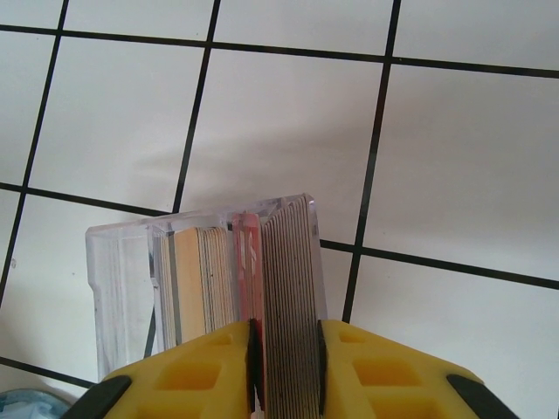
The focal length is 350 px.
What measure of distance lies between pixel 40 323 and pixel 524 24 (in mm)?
305

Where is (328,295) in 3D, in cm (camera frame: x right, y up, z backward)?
(2.5, -4.1, -17.3)

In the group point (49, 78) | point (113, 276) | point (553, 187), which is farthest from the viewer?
point (49, 78)

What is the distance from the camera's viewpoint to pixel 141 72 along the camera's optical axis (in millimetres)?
201

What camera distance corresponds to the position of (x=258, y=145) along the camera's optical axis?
18.6 centimetres

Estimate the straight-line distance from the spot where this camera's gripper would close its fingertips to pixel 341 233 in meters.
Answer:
0.09

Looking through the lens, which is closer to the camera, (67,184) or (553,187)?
(553,187)

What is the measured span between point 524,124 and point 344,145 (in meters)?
0.09

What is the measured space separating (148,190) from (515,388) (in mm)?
207

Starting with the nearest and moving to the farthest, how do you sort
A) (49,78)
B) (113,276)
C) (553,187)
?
(553,187) < (113,276) < (49,78)

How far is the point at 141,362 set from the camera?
0.07 m

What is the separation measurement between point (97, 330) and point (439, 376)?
18.5cm

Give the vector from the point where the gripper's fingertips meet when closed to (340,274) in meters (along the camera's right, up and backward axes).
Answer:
(0.029, 0.004, -0.080)

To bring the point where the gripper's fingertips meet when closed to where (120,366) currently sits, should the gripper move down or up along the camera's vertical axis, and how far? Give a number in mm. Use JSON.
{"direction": "down", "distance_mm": 48}

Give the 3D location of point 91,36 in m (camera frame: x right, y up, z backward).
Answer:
(-0.115, 0.108, -0.209)

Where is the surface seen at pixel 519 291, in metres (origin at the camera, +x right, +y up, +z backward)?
(0.112, -0.037, -0.160)

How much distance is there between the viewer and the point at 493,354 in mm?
159

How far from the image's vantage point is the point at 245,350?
0.07 m

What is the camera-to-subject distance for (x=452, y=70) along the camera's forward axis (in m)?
0.17

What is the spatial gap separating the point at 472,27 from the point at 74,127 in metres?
0.23

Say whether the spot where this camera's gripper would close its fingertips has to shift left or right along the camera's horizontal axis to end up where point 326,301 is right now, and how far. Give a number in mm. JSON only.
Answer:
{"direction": "right", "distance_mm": 21}

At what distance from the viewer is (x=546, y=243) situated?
6.29 inches

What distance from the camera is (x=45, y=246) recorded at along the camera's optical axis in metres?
0.20

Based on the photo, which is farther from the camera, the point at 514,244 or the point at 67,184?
the point at 67,184

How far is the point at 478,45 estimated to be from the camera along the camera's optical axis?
172mm

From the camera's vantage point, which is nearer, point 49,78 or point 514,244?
point 514,244
